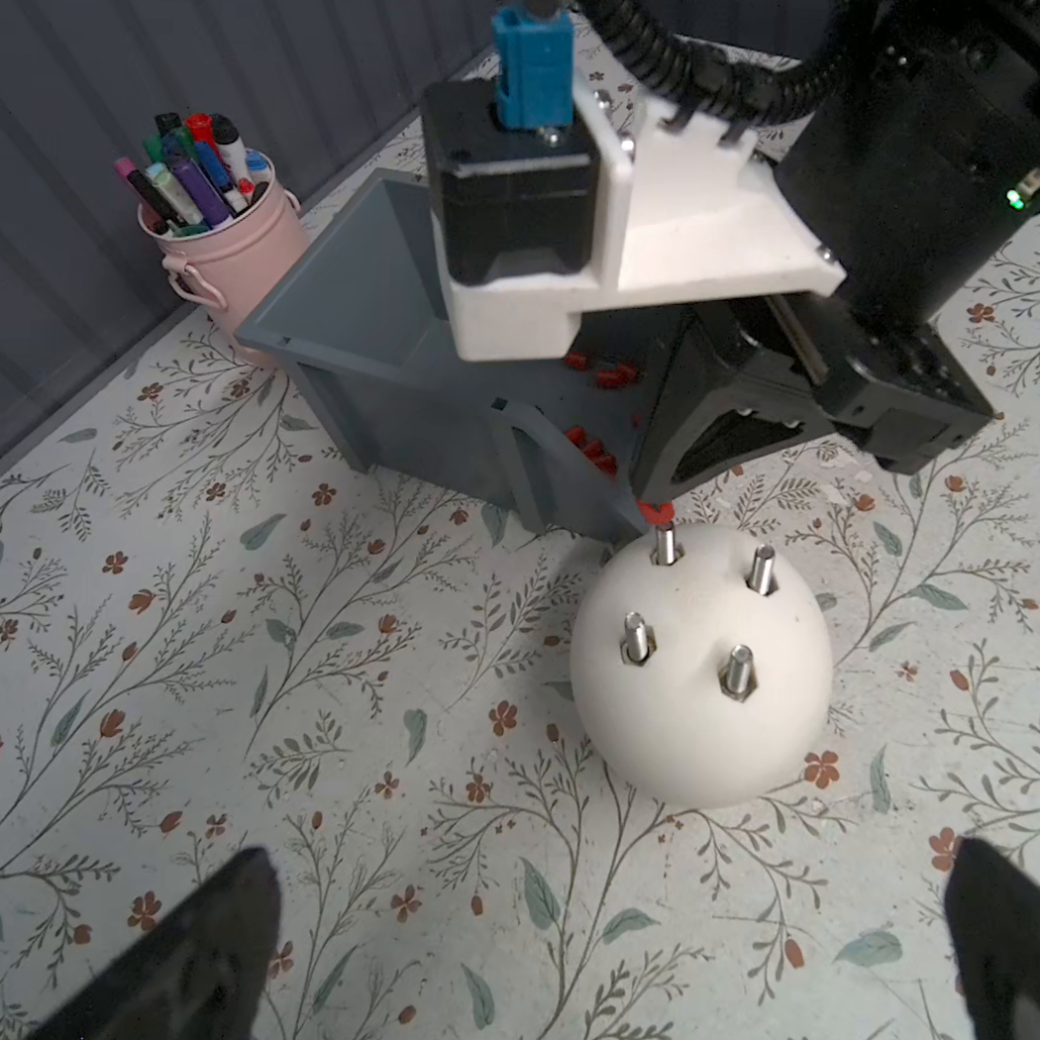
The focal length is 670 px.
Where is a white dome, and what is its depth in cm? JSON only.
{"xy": [701, 721], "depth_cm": 25.5}
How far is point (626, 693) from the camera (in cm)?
26.7
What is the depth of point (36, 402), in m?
0.517
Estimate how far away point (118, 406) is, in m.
0.527
